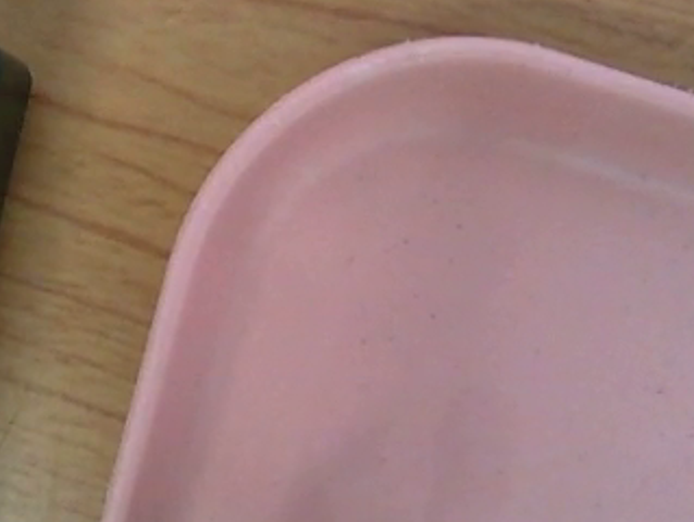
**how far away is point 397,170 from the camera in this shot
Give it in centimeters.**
around 10.8cm

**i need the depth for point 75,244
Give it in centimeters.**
around 10.6cm

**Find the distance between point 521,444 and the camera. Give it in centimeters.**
around 11.1cm

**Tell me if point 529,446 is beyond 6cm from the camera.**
yep

